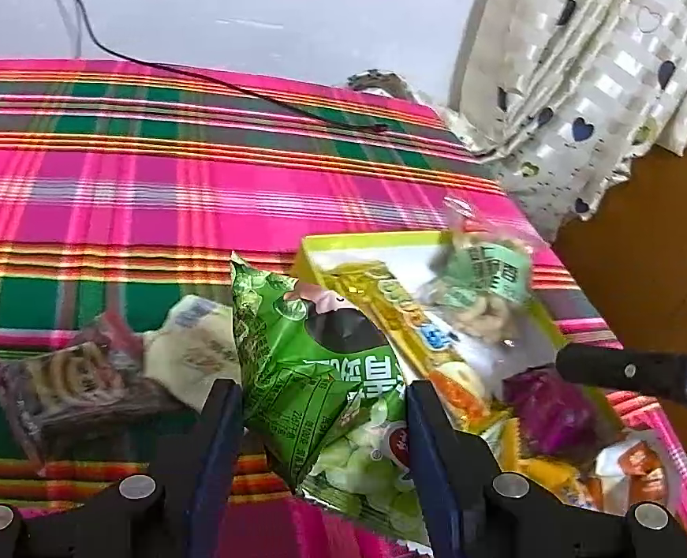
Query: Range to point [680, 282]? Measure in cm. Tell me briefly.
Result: Roughly 84.0 cm from the viewpoint.
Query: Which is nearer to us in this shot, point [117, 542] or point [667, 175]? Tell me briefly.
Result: Point [117, 542], by the look of it.
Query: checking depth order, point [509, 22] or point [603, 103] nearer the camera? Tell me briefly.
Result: Closer: point [509, 22]
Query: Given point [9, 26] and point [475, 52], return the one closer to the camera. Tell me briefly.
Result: Point [9, 26] is closest.
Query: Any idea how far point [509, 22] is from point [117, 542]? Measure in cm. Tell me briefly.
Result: Looks like 81.9 cm.
